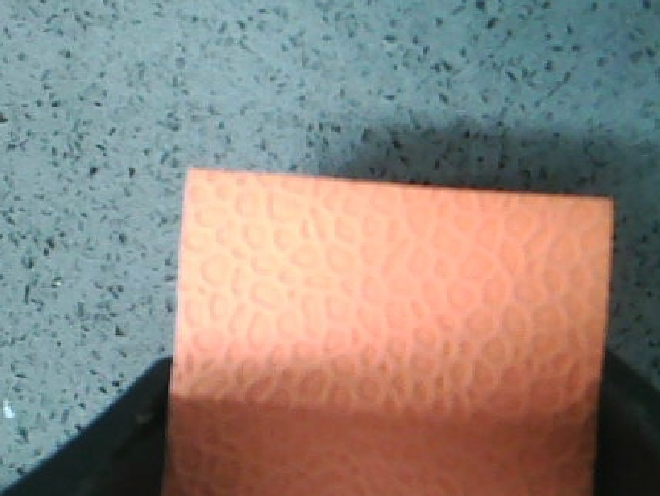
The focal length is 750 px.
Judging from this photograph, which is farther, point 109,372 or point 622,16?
point 109,372

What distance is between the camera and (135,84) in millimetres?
191

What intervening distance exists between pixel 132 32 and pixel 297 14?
0.043 m

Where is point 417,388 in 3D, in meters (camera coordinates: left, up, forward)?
(-0.011, -0.017, 0.092)

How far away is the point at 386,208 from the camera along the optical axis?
0.094 metres

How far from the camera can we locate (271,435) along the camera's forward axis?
3.69 inches

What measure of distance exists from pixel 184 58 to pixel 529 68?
0.276 ft

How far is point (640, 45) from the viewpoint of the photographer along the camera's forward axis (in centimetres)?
16.1

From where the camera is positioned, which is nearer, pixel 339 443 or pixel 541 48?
pixel 339 443

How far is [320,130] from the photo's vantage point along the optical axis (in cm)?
17.8

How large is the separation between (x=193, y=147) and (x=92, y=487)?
119 mm

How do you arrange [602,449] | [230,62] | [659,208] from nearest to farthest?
[602,449] → [659,208] → [230,62]

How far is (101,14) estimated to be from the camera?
194 millimetres

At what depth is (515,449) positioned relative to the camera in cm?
9.6

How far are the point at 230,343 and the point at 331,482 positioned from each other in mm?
21

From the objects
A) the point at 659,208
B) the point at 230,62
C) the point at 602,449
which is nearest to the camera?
the point at 602,449

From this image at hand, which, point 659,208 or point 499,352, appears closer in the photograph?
point 499,352

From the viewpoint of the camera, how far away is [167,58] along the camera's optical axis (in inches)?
7.44

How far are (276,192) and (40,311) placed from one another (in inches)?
4.74

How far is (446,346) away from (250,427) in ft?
0.089

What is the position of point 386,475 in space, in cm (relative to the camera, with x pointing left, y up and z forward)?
(-0.7, -2.7, 9.2)

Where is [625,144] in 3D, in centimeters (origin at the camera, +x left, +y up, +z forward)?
(-6.4, 2.2, 16.1)

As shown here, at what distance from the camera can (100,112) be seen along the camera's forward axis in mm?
193
